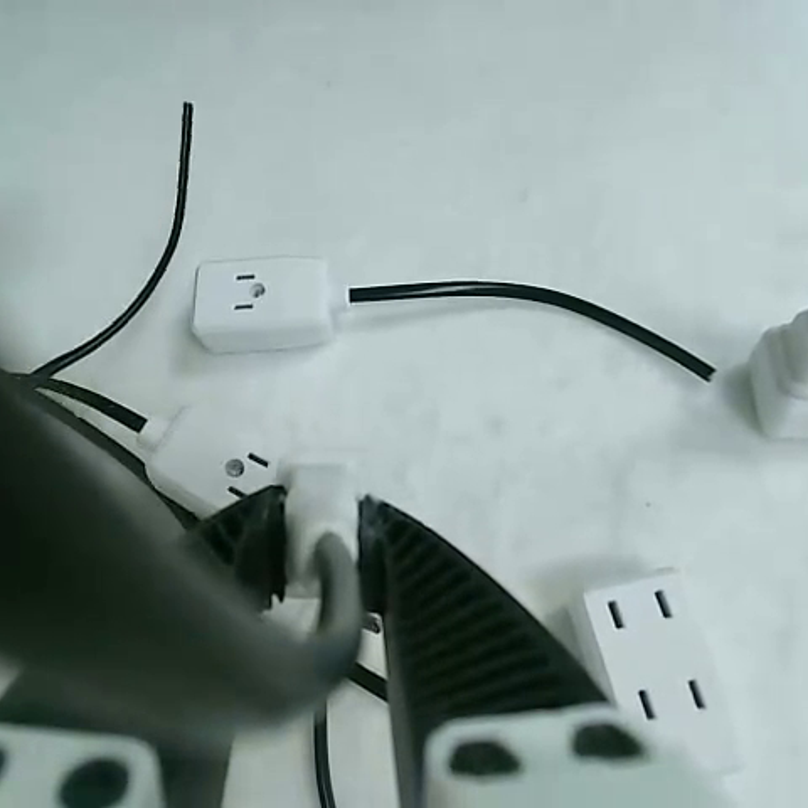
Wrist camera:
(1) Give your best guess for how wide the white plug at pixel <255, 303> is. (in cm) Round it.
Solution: 3
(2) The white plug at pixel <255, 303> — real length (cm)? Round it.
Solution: 5
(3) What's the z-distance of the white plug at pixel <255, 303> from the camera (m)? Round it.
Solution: 0.27
